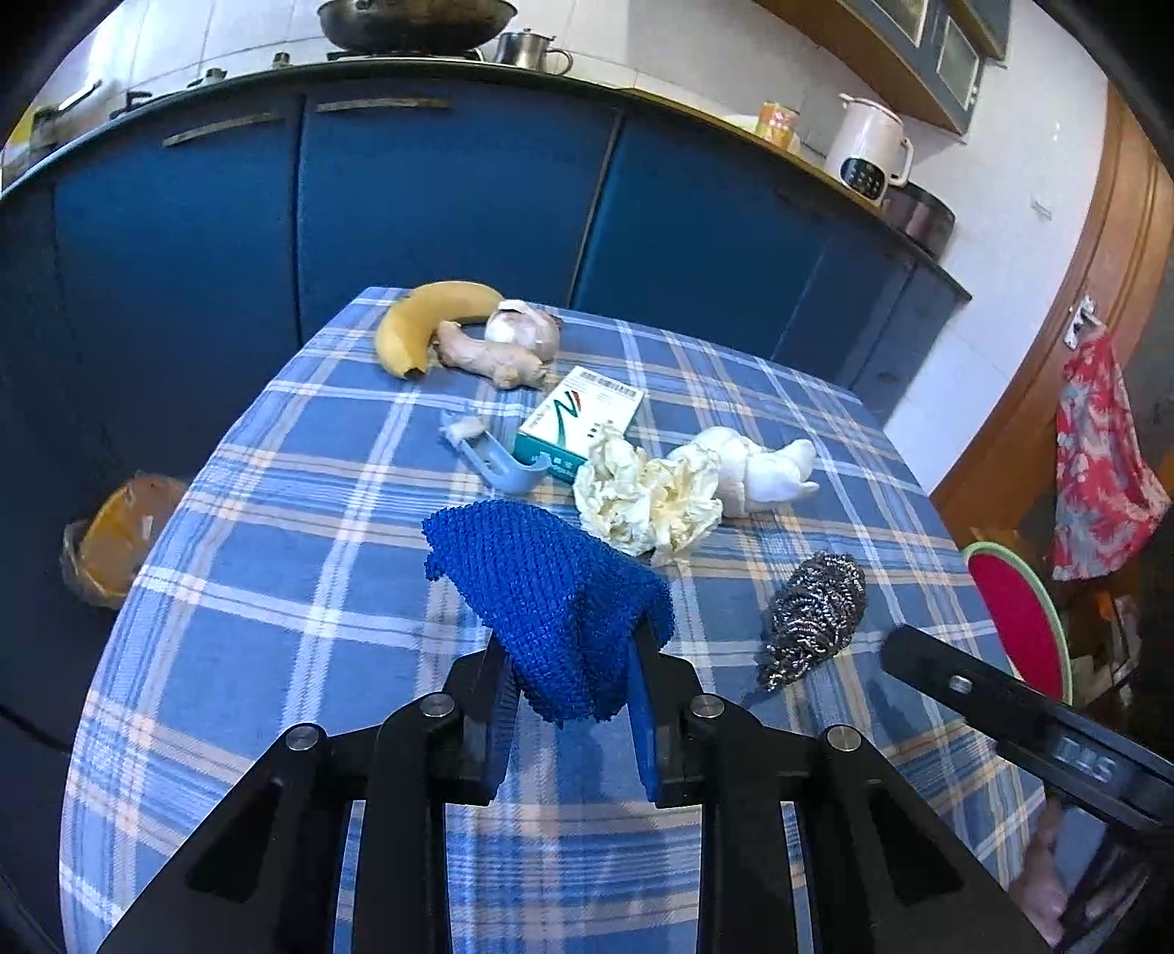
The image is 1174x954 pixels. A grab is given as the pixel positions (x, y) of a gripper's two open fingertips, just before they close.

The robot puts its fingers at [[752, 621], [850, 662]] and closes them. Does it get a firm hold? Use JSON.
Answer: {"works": true}

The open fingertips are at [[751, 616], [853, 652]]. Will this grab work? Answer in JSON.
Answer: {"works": true}

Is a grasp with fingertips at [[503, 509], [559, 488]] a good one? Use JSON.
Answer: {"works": true}

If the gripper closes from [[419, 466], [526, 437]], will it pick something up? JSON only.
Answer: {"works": false, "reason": "blocked"}

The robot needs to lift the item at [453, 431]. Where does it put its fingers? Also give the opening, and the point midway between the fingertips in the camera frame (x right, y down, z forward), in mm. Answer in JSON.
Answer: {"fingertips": [[433, 420], [561, 506]], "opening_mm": 89, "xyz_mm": [-44, -21, 228]}

